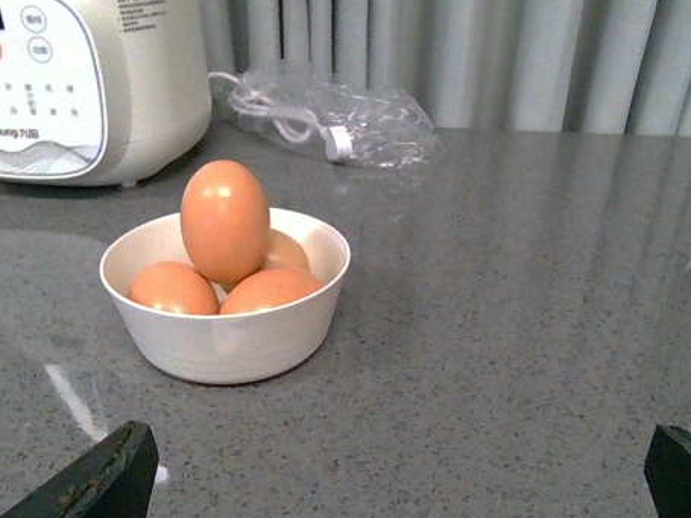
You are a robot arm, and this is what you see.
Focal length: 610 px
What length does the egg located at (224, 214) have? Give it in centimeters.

approx. 5.9cm

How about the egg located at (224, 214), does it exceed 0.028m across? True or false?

true

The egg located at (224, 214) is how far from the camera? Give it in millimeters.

approx. 276mm

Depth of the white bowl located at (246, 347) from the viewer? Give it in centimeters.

approx. 26.1cm

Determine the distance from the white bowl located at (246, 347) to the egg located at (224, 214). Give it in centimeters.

approx. 6.2cm

